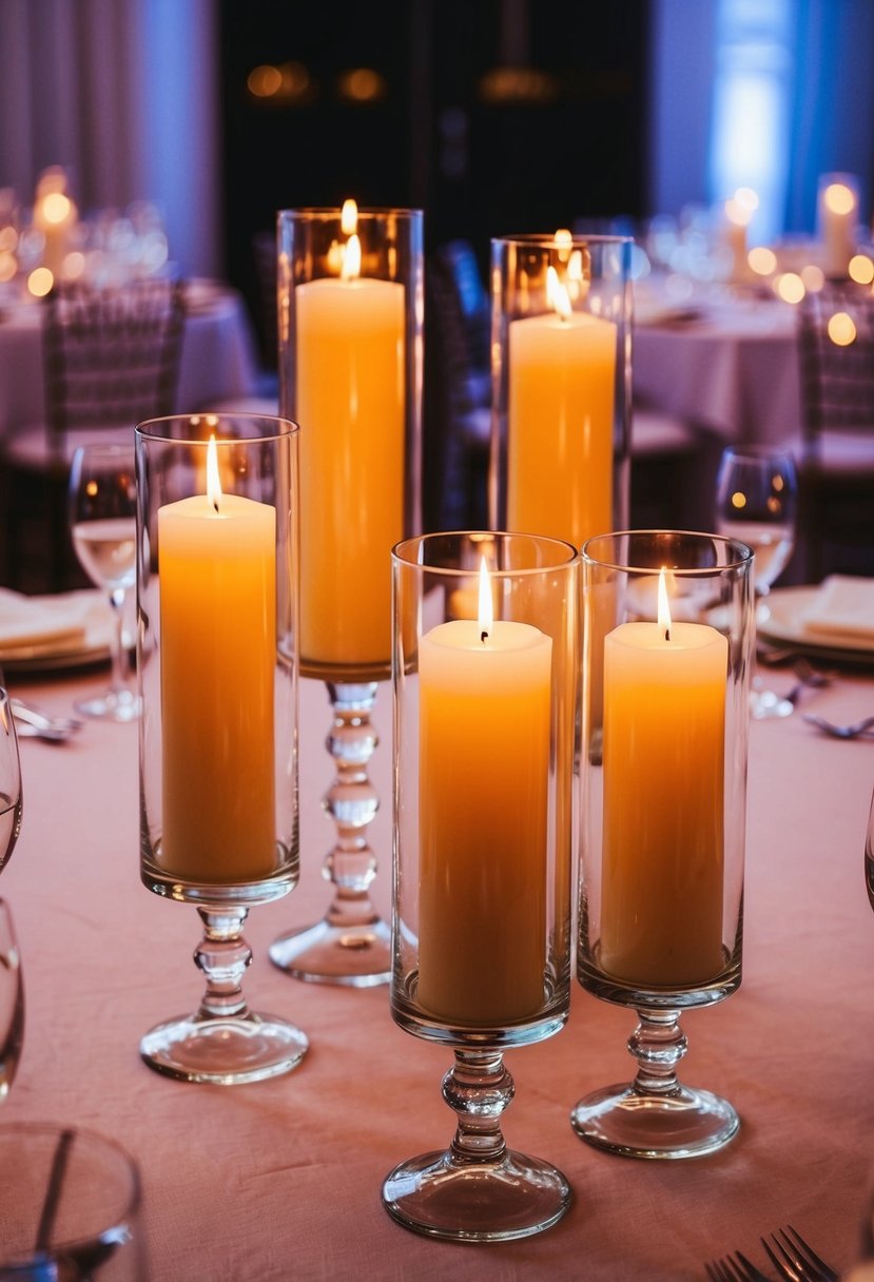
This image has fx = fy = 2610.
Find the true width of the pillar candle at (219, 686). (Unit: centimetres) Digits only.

6.4

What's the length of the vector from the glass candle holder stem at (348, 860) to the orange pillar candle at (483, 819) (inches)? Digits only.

15.8

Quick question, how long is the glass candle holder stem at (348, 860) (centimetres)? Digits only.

20.1

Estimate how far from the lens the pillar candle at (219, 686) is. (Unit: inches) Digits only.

60.5

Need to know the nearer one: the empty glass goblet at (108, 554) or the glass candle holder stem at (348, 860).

glass candle holder stem

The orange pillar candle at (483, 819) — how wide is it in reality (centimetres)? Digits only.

6.6

